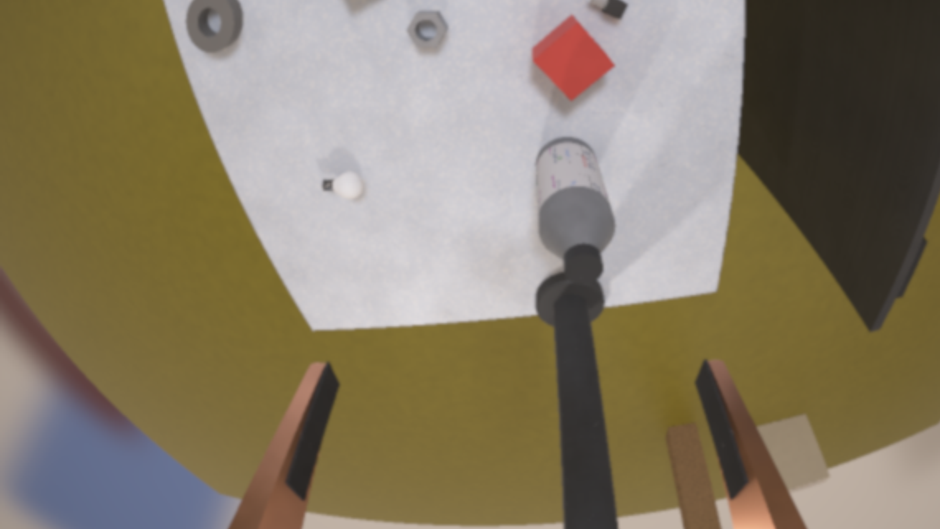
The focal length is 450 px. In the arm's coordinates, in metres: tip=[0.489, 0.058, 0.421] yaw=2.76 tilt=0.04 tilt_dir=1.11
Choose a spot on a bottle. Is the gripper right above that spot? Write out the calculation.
Bottle: at (573, 208)
Spot straight below the gripper: (520, 59)
Gap right in the picture ≈ 0.040 m
Gap up in the picture ≈ -0.087 m
Picture right, in the arm's axes = (cos(yaw), sin(yaw)) = (cos(2.76), sin(2.76)) = (-0.928, 0.372)
Picture up, in the arm's axes = (-sin(yaw), cos(yaw)) = (-0.372, -0.928)
Move = gap right × picture right + gap up × picture up = 0.040 × (-0.928, 0.372) + (-0.087) × (-0.372, -0.928) = (-0.005, 0.096) m
Target = tip + move = (0.489, 0.058) + (-0.005, 0.096) = (0.484, 0.154) m
Length of the move = √((-0.005)² + 0.096²) = 0.096 m
Lined up (within 0.02 m)? 0.096 ≥ 0.02, so no
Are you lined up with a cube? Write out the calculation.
Cube: at (571, 58)
Spot straight below the gripper: (520, 59)
Gap right in the picture ≈ 0.043 m
Gap up in the picture ≈ 0.014 m
Picture right, in the arm's axes = (cos(yaw), sin(yaw)) = (cos(2.76), sin(2.76)) = (-0.928, 0.372)
Picture up, in the arm's axes = (-sin(yaw), cos(yaw)) = (-0.372, -0.928)
Move = gap right × picture right + gap up × picture up = 0.043 × (-0.928, 0.372) + 0.014 × (-0.372, -0.928) = (-0.045, 0.003) m
Target = tip + move = (0.489, 0.058) + (-0.045, 0.003) = (0.444, 0.061) m
Length of the move = √((-0.045)² + 0.003²) = 0.045 m
Lined up (within 0.02 m)? 0.045 ≥ 0.02, so no
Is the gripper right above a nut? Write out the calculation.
Nut: at (419, 37)
Spot straight below the gripper: (520, 59)
Gap right in the picture ≈ -0.092 m
Gap up in the picture ≈ 0.029 m
Picture right, in the arm's axes = (cos(yaw), sin(yaw)) = (cos(2.76), sin(2.76)) = (-0.928, 0.372)
Picture up, in the arm's axes = (-sin(yaw), cos(yaw)) = (-0.372, -0.928)
Move = gap right × picture right + gap up × picture up = -0.092 × (-0.928, 0.372) + 0.029 × (-0.372, -0.928) = (0.075, -0.061) m
Target = tip + move = (0.489, 0.058) + (0.075, -0.061) = (0.564, -0.003) m
Length of the move = √(0.075² + (-0.061)²) = 0.097 m
Lined up (within 0.02 m)? 0.097 ≥ 0.02, so no
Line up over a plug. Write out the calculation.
Plug: at (609, 4)
Spot straight below the gripper: (520, 59)
Gap right in the picture ≈ 0.078 m
Gap up in the picture ≈ 0.057 m
Picture right, in the arm's axes = (cos(yaw), sin(yaw)) = (cos(2.76), sin(2.76)) = (-0.928, 0.372)
Picture up, in the arm's axes = (-sin(yaw), cos(yaw)) = (-0.372, -0.928)
Move = gap right × picture right + gap up × picture up = 0.078 × (-0.928, 0.372) + 0.057 × (-0.372, -0.928) = (-0.094, -0.024) m
Target = tip + move = (0.489, 0.058) + (-0.094, -0.024) = (0.395, 0.034) m
Length of the move = √((-0.094)² + (-0.024)²) = 0.097 m
Lined up before the move (within 0.02 m)? 0.097 ≥ 0.02, so no
